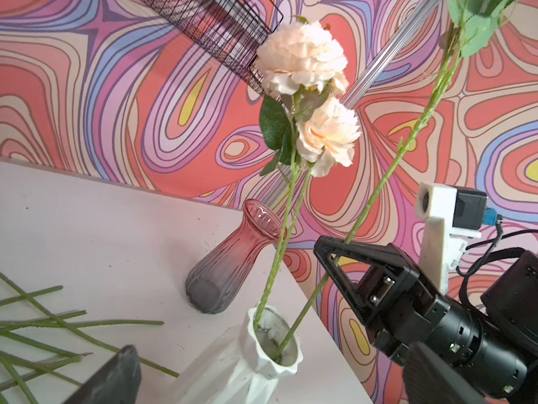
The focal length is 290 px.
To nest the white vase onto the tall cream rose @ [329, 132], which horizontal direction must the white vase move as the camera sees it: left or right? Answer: Right
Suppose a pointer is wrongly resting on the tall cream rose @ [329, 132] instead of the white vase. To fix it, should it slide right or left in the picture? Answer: Left
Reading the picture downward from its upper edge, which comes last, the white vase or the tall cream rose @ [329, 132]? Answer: The white vase
